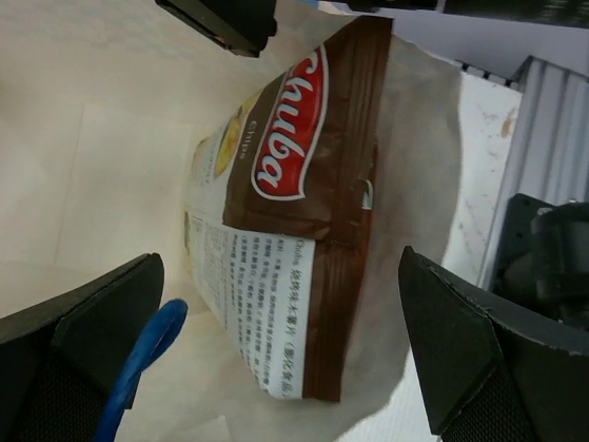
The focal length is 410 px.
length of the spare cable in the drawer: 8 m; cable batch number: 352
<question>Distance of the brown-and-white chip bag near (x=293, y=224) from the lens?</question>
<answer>186mm</answer>
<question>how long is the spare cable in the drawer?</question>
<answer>8 m</answer>
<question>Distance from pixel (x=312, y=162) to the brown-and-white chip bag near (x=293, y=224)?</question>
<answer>29mm</answer>
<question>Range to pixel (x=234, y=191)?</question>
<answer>213mm</answer>
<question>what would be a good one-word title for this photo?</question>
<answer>snack</answer>
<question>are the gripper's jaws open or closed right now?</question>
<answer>they're open</answer>
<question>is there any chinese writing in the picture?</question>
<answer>yes, there is</answer>
